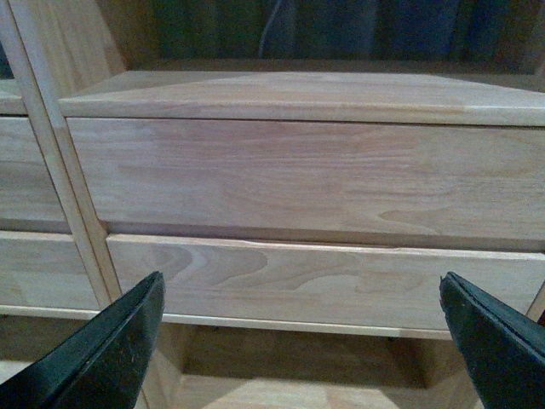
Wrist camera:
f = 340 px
Depth of the point at (162, 33) from the viewer? No need to be exact. 607 mm from the camera.
Need the farther of the point at (275, 382) and the point at (127, 260) from the camera. The point at (275, 382), by depth.
Could you estimate how much farther the point at (156, 185) is from the camera than the point at (478, 147)? No need to be exact. It's 56 mm farther away.
What's the camera's distance to the point at (147, 273)? No need to be exact. 472 mm.
Next, the distance between the point at (127, 260) and the point at (147, 273). No need to be exact. About 34 mm apart.
I'd like the distance from the camera to the point at (174, 305). No need to be exact. Its depth is about 504 mm.
What is the distance between the point at (174, 305) and the point at (478, 147), measured point to point? No need to be exact. I'd say 440 mm.
